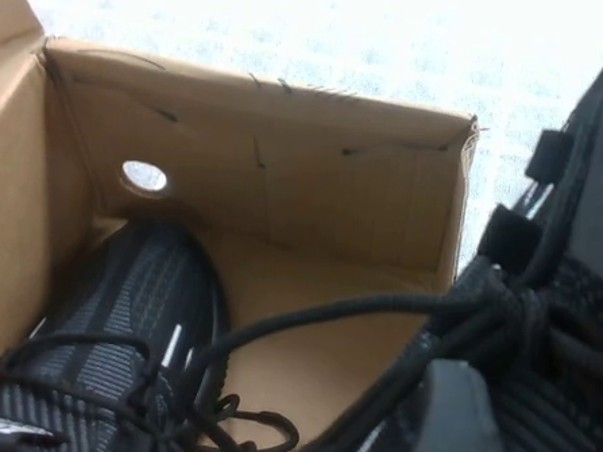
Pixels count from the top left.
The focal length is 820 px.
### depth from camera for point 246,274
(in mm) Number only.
457

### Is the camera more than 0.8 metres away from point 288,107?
No

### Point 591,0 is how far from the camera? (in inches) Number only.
23.8

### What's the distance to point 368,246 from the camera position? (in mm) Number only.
448

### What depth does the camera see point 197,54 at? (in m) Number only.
0.576

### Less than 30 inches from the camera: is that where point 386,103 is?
Yes

